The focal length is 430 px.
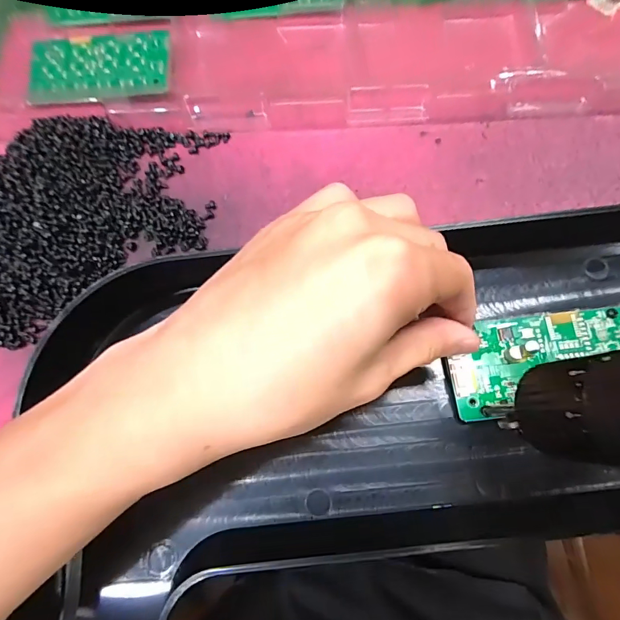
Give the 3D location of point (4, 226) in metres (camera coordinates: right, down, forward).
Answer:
(-0.171, -0.047, 0.242)

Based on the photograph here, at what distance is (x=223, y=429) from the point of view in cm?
13.2

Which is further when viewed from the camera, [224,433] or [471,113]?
[471,113]

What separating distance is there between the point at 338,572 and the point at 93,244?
316 mm

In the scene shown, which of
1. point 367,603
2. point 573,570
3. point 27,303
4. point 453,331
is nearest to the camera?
point 453,331

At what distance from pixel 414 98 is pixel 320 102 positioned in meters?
0.059

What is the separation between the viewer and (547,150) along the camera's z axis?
26.4 cm

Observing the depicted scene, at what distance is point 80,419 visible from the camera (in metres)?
0.138

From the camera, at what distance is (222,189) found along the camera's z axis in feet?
0.861

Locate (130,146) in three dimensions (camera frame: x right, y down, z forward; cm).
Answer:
(-11.2, -10.2, 26.9)

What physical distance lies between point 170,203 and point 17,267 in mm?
89

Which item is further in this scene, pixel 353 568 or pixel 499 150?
pixel 353 568

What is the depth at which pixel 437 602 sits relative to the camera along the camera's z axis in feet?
1.142

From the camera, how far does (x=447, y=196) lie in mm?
255

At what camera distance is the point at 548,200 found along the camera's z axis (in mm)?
252

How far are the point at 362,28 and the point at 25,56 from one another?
229 millimetres

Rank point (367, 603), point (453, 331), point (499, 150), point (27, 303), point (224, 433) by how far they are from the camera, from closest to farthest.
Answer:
point (224, 433) → point (453, 331) → point (27, 303) → point (499, 150) → point (367, 603)

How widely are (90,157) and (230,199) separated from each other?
90 mm

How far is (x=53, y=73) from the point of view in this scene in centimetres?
28.3

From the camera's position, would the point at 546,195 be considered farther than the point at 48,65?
No

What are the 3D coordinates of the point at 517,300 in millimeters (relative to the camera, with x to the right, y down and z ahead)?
(110, -5, 229)

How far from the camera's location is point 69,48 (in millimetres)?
287

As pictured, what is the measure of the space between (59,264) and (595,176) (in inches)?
12.30
